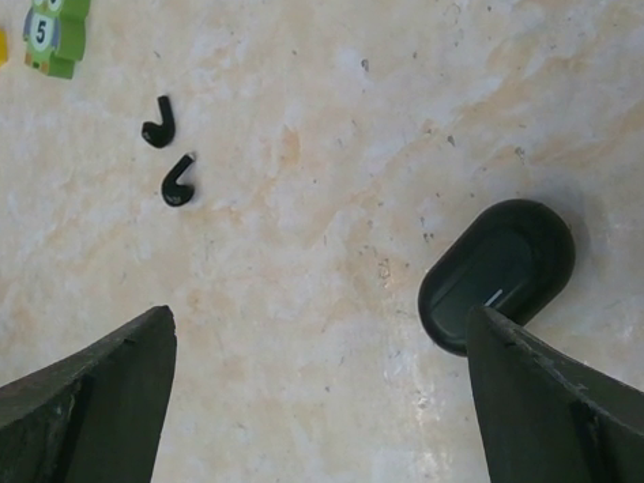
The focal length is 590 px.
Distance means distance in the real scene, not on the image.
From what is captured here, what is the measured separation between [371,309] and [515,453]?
6.36 inches

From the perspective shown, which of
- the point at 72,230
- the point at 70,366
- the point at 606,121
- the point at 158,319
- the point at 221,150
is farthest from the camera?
the point at 72,230

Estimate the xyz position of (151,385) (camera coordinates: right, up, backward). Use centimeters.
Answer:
(-3.6, -3.1, -12.7)

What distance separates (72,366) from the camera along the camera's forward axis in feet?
0.331

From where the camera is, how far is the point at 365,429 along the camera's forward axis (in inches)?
10.82

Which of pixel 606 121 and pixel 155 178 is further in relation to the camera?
pixel 155 178

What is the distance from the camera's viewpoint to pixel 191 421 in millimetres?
355

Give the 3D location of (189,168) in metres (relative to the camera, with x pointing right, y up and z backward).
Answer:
(-0.077, 0.043, -0.345)

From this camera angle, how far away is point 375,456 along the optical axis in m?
0.272

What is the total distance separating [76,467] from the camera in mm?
90

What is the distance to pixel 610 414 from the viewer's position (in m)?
0.080

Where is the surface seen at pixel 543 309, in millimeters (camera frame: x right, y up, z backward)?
(84, -26, -220)

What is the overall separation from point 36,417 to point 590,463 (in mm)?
74

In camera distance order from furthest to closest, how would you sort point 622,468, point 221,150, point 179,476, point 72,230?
point 72,230 → point 179,476 → point 221,150 → point 622,468

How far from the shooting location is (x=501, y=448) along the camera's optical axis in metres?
0.117

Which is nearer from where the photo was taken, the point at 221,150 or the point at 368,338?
the point at 368,338

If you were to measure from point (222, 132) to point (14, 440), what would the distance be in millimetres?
268

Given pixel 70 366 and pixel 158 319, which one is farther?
pixel 158 319

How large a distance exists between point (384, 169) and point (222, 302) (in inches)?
5.04

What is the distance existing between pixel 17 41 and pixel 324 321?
0.367 m

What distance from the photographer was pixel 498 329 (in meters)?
0.122

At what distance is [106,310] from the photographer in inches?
16.04

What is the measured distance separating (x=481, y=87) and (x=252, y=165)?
0.429 ft
